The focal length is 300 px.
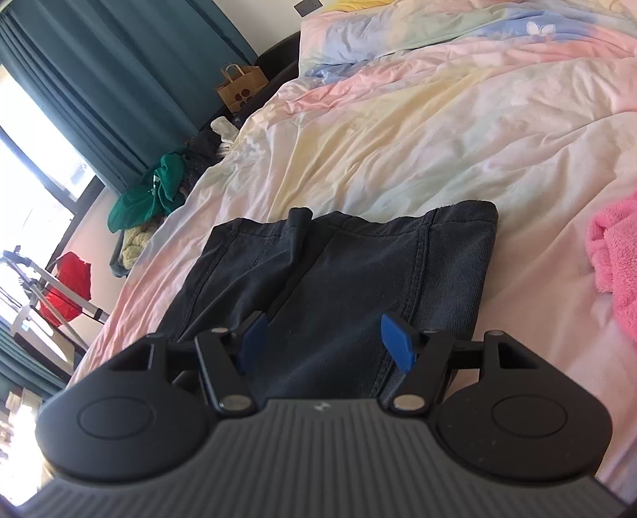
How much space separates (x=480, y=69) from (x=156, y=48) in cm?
182.0

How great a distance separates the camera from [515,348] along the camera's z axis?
7.3 centimetres

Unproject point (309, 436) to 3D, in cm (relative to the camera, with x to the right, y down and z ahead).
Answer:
(-0.3, 3.5, 4.7)

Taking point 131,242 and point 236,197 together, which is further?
point 131,242

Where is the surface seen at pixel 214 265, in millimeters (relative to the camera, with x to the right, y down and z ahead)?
(-167, 28, 429)

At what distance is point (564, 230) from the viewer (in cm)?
18.4

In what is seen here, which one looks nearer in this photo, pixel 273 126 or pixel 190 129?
pixel 273 126

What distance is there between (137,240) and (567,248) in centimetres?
161.2

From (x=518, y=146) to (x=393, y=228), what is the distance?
6.74 inches

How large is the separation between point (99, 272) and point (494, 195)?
1963 mm

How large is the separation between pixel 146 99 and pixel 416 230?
5.815 feet

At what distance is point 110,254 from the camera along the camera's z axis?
1.469 m

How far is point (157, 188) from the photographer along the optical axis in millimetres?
1268

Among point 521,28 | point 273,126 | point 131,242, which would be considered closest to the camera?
point 521,28

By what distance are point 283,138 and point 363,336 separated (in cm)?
51.0

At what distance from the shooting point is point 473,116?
0.323 m

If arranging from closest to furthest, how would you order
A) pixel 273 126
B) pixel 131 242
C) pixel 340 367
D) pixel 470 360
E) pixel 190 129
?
pixel 470 360 → pixel 340 367 → pixel 273 126 → pixel 131 242 → pixel 190 129

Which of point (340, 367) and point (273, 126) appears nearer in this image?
point (340, 367)

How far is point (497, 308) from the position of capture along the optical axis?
0.191m

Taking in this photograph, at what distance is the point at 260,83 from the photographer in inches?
57.69

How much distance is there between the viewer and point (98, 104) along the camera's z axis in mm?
1162

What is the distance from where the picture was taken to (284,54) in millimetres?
1447

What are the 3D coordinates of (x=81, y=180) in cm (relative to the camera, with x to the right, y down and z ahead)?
(-150.4, -41.0, 134.2)
